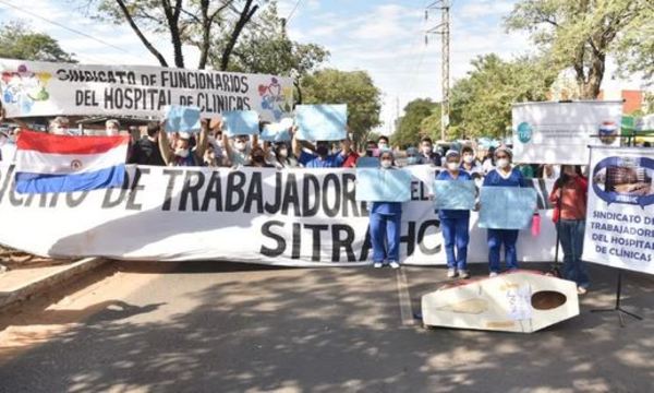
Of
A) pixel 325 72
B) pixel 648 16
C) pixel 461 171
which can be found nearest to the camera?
pixel 461 171

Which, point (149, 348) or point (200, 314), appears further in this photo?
point (200, 314)

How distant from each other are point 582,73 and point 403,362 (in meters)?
22.1

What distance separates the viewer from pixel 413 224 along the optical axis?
850cm

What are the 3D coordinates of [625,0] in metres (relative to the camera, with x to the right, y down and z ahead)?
(7.79, -5.11, 15.95)

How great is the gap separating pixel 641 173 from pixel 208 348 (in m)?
4.30

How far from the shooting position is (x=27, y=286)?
662 centimetres

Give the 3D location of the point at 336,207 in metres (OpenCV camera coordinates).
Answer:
(0.13, 0.16, 8.49)

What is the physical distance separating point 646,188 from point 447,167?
2693 mm

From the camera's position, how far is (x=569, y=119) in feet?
23.3

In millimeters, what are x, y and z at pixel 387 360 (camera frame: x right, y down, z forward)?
(485, 1315, 4891)

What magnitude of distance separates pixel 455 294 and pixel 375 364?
1.23 m

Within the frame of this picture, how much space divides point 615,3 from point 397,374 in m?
15.1

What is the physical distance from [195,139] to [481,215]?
4642 millimetres

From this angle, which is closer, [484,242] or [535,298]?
[535,298]

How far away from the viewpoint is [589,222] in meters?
6.19

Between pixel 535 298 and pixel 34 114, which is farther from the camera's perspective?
pixel 34 114

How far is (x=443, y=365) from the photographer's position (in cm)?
480

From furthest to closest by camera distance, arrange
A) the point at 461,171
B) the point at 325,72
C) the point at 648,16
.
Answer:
the point at 325,72, the point at 648,16, the point at 461,171

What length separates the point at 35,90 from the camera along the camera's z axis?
8516mm

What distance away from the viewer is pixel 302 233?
8344 mm

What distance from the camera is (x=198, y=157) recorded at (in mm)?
9234

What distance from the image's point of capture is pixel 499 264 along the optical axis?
777 centimetres
